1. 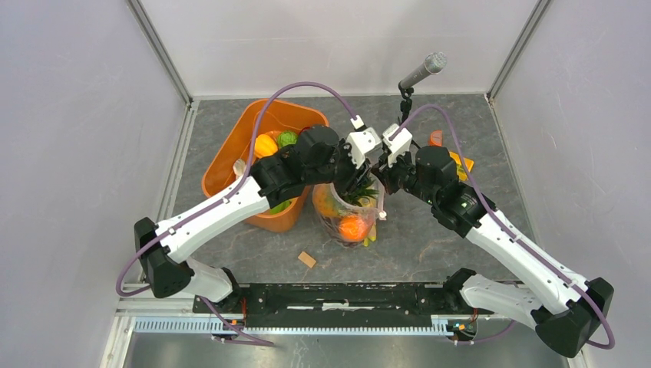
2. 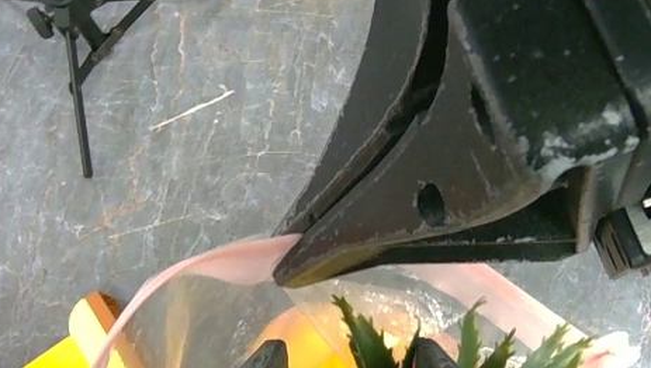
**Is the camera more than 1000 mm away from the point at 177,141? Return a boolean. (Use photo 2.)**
False

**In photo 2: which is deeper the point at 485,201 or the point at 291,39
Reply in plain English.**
I think the point at 291,39.

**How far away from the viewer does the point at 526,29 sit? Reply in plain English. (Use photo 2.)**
65 mm.

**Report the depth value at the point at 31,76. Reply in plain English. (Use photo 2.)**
Roughly 478 mm from the viewpoint.

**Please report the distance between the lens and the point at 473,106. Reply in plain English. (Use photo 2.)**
I'd say 76 mm.

